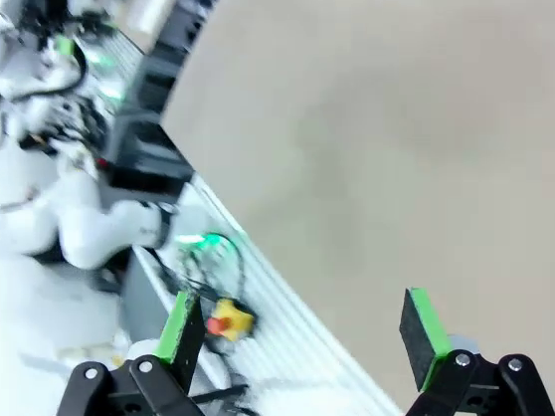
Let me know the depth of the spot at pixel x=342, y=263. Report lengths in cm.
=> Approximately 51 centimetres.
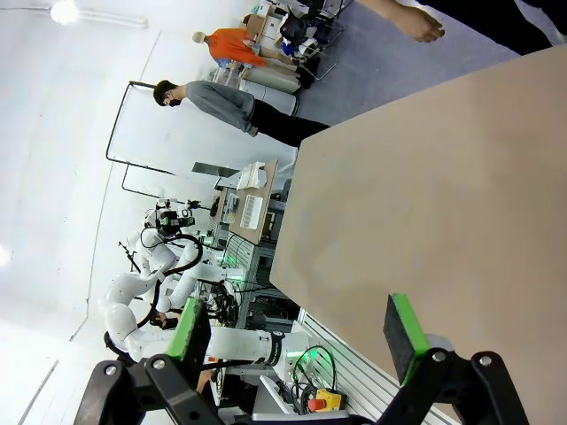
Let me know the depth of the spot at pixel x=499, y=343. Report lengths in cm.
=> Approximately 36 centimetres.
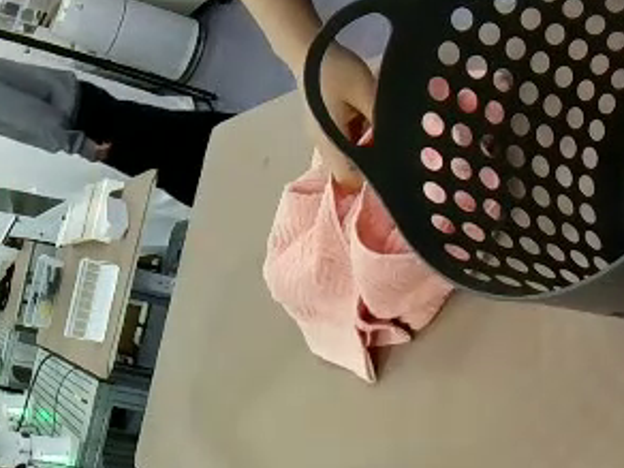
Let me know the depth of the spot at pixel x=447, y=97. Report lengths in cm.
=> Approximately 45 centimetres.
